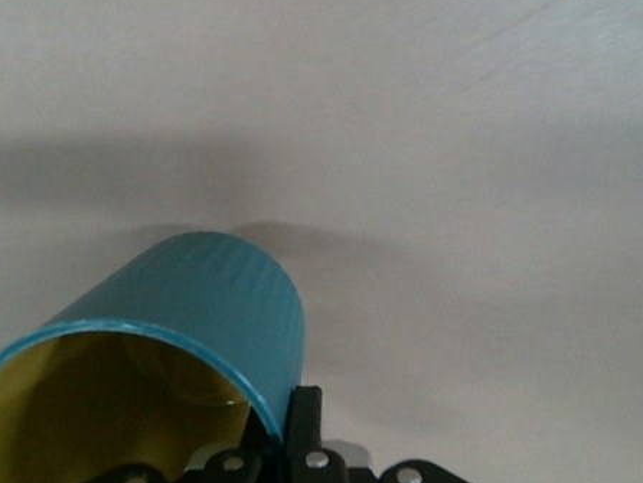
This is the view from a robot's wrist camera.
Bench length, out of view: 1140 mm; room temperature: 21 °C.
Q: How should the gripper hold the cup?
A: Gently by the wall, without squeezing hard
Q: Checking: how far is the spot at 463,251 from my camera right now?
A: About 255mm.
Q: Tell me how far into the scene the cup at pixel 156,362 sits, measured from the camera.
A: About 237mm.
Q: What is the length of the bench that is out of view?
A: 1140 mm
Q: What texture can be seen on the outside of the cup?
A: It has faint ridges running along its side.
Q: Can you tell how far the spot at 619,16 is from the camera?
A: About 223mm.
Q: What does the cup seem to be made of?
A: Probably paper or thin plastic
